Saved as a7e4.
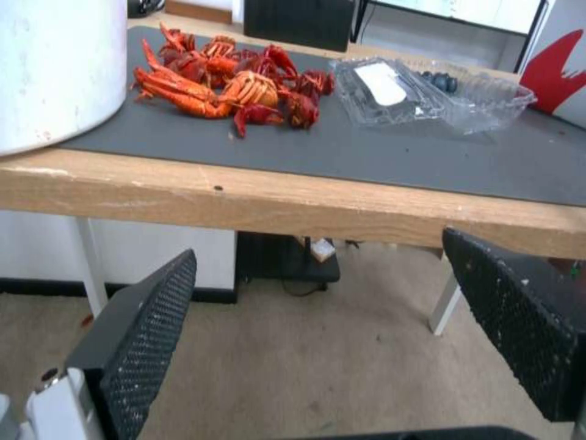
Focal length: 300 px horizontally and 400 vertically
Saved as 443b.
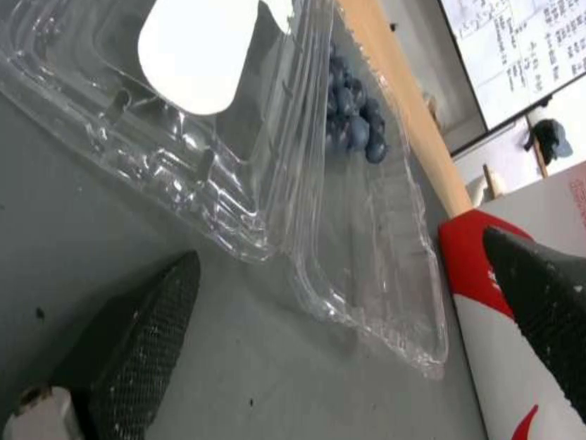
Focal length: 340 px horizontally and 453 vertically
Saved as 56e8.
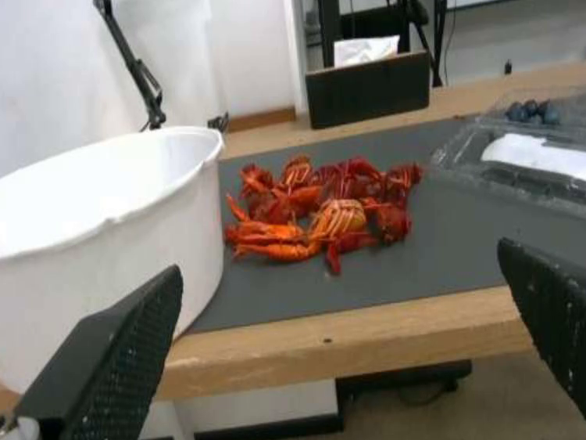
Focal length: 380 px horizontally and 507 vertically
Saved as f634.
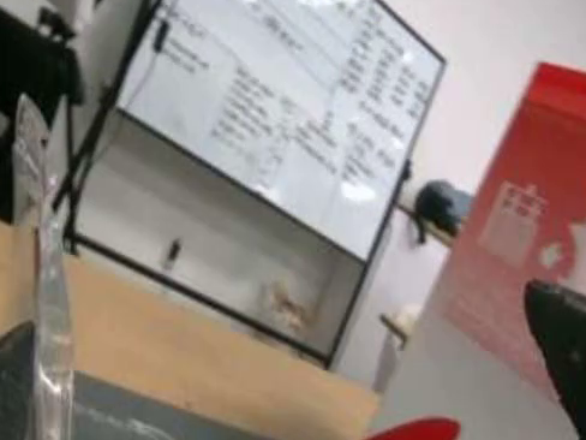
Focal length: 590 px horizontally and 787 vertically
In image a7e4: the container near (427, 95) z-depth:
0.346 meters
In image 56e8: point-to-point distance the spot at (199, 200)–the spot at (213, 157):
0.027 meters
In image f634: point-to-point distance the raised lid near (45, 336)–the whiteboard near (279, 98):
2.709 meters
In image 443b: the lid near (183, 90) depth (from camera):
0.119 meters
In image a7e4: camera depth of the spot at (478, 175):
0.271 meters
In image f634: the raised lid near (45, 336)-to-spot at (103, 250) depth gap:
2.683 meters
